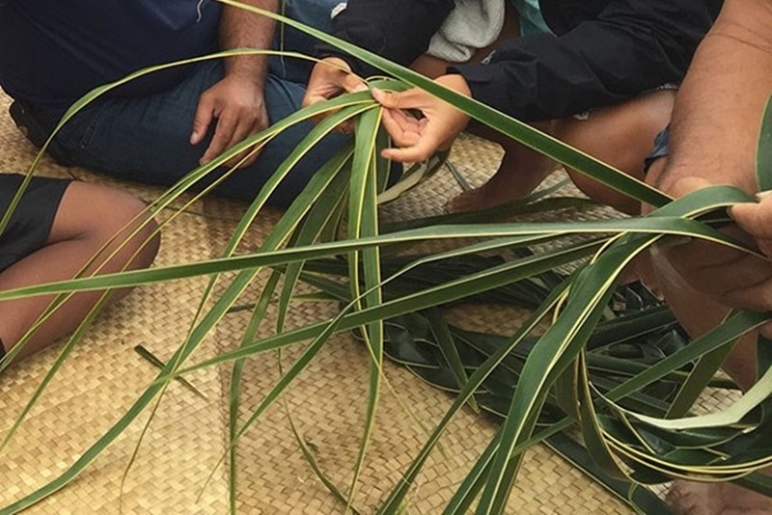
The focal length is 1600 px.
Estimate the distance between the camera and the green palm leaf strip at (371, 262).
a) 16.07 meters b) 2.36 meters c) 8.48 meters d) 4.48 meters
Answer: b
